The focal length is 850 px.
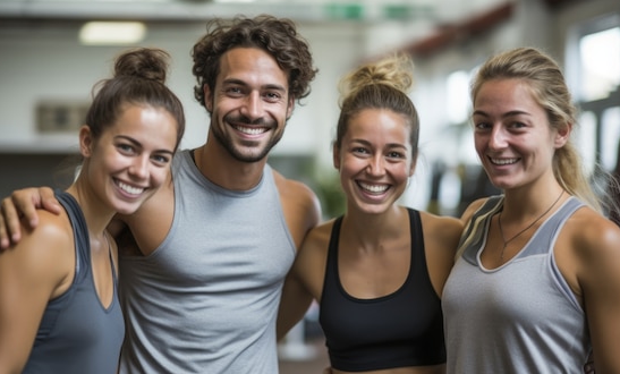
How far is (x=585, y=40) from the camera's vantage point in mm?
9131

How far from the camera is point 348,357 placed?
252 centimetres

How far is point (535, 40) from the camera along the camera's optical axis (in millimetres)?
9508

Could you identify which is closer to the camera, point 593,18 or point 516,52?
point 516,52

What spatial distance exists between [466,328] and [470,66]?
9831 millimetres

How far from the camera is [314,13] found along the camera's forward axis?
996 cm

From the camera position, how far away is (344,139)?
2.57 meters

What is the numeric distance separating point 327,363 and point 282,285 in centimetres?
557

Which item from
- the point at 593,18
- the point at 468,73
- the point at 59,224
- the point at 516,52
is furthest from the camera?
the point at 468,73

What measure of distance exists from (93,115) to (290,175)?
1105 cm

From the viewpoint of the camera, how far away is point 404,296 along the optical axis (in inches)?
97.5

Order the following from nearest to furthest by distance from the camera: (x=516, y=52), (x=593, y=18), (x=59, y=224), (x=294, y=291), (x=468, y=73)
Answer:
(x=59, y=224)
(x=516, y=52)
(x=294, y=291)
(x=593, y=18)
(x=468, y=73)

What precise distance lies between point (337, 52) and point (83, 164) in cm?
1181

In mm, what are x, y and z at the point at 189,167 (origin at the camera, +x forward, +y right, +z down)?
(2578, -362, -60)

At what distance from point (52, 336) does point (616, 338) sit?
130cm

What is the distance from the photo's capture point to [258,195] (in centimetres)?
262

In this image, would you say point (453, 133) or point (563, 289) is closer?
point (563, 289)

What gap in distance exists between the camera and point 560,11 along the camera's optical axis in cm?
940

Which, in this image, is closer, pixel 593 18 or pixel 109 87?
pixel 109 87

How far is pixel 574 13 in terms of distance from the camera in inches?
358

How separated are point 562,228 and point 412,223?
23.3 inches

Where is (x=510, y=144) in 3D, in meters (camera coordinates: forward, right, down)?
(2.18, 0.51, -0.11)

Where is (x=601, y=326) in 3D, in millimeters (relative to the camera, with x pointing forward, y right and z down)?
(2021, 691, 332)
